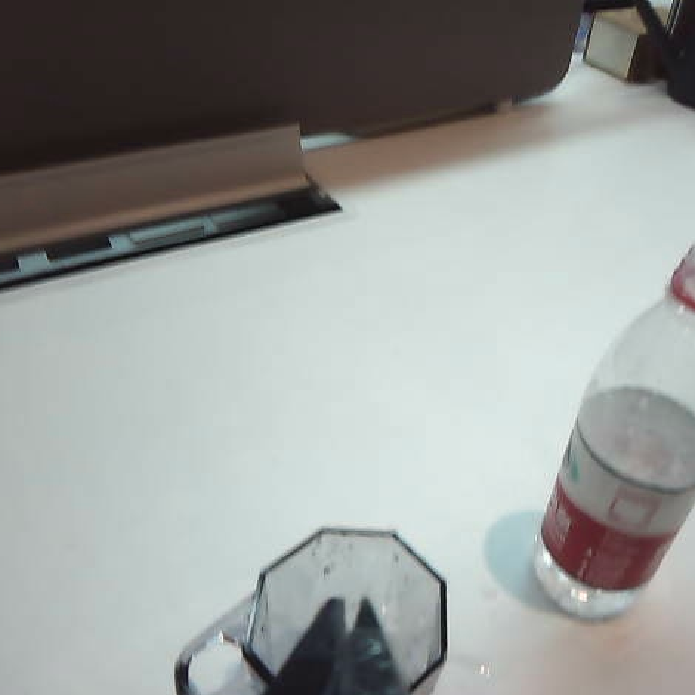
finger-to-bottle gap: 22.8 cm.
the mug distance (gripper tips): 21.6 cm.
